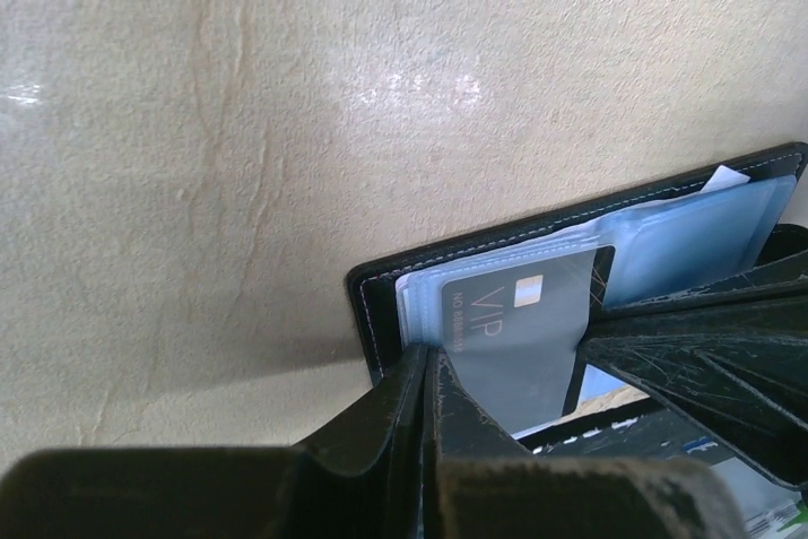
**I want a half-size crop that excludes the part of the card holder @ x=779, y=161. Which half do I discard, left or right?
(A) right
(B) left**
(A)

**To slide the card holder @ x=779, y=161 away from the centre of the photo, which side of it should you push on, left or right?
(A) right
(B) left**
(B)

